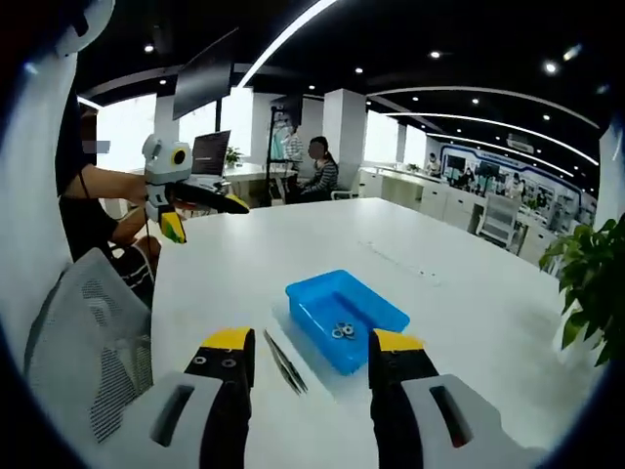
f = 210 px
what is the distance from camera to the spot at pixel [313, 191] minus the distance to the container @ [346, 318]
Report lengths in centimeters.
200
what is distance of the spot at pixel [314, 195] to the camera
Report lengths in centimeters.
236
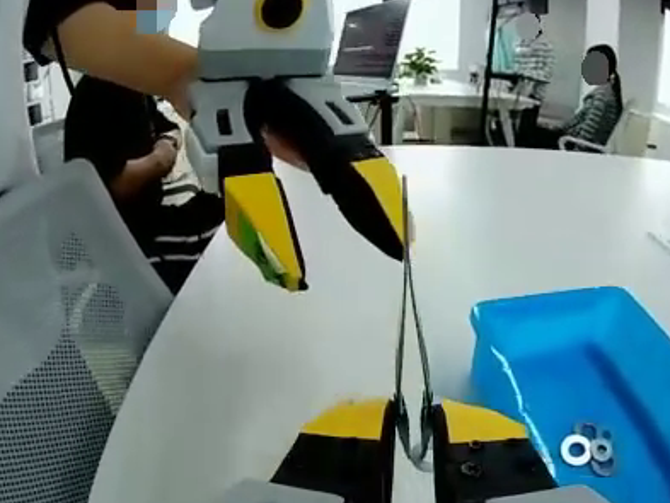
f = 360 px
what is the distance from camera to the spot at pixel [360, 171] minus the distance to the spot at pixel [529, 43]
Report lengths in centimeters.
-135
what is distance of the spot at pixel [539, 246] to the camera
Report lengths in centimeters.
35
